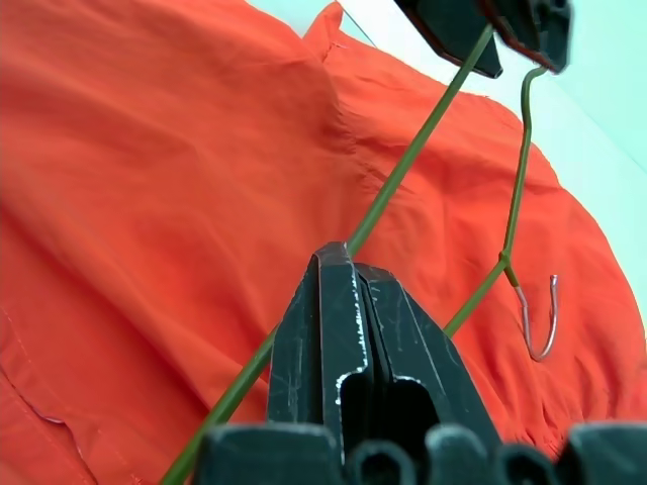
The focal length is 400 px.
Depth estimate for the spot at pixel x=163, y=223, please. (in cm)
about 17.0 cm
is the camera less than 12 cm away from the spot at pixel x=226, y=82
no
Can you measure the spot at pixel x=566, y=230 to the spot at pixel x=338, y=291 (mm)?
about 264 mm
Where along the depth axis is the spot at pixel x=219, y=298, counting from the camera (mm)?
about 163 mm
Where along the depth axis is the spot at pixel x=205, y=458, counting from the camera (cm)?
about 4.5 cm
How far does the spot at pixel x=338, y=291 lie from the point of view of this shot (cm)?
about 7.2 cm
